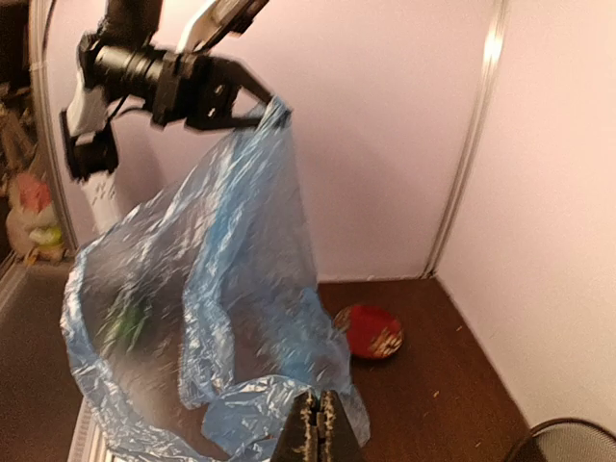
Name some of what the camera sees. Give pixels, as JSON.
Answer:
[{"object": "bag", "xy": [212, 298]}]

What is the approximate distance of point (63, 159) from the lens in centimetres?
59.8

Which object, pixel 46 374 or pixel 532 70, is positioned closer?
pixel 46 374

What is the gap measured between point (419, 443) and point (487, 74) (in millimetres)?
794

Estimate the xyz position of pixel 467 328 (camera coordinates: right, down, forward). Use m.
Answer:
(0.365, 0.236, 0.690)

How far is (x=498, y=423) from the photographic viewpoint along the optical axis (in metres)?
0.479

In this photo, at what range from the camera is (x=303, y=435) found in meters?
0.067

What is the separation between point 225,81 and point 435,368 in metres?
0.623

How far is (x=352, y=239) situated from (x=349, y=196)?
0.415 feet

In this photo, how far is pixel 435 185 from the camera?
2.612 ft

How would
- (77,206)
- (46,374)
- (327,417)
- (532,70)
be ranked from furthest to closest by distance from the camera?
1. (77,206)
2. (532,70)
3. (46,374)
4. (327,417)

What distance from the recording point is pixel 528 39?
53.5cm

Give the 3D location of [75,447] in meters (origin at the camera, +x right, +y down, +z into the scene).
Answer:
(-0.384, 0.353, 0.347)

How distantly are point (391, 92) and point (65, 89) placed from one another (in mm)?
710

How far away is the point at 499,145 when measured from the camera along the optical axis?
67.9cm

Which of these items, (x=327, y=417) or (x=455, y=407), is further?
(x=455, y=407)

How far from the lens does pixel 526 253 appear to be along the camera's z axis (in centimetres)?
59.6

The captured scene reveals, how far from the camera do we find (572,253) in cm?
47.1
